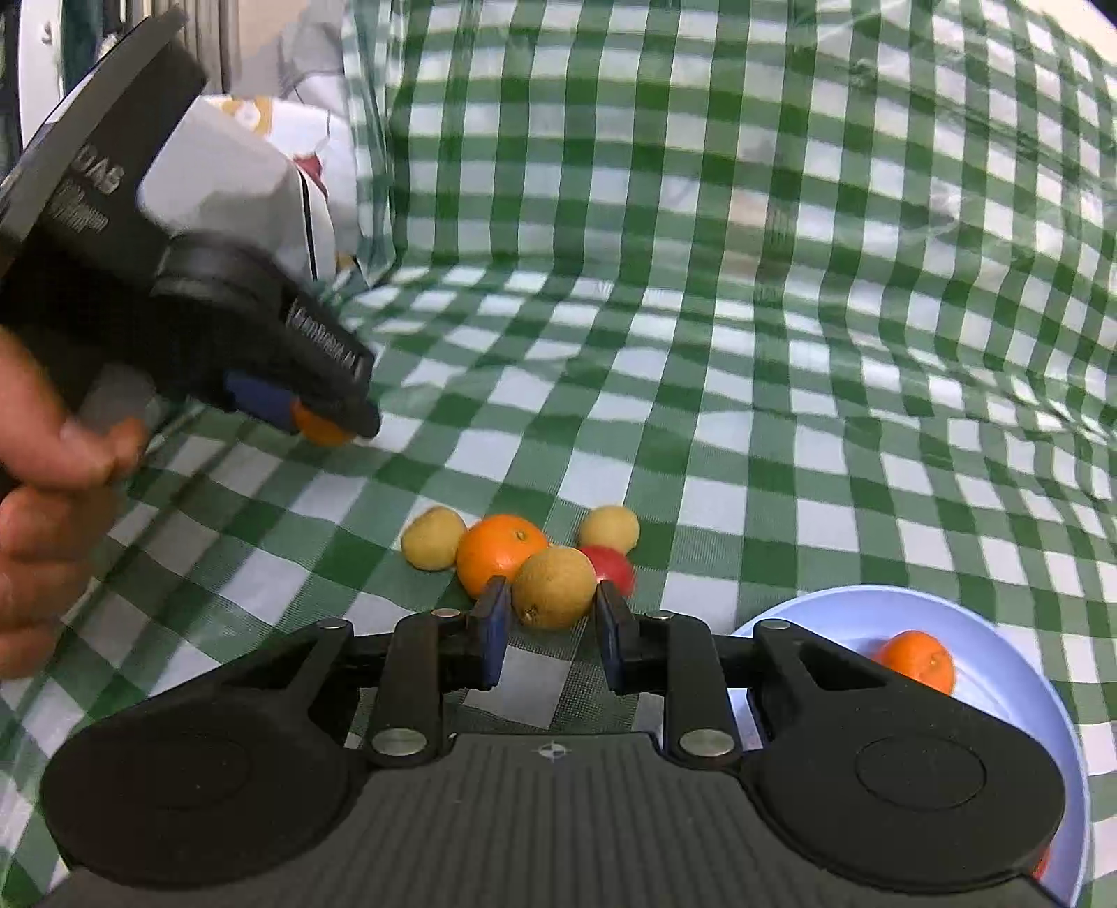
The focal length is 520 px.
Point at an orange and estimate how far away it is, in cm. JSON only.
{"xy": [498, 543], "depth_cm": 19.7}
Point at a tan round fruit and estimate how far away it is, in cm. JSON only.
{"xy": [556, 581], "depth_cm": 13.3}
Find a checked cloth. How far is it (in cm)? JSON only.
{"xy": [766, 275], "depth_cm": 40.5}
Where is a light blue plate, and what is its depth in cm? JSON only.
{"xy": [890, 616], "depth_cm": 17.4}
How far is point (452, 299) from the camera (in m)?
0.415
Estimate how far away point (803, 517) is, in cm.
23.8
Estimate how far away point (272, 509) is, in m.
0.231
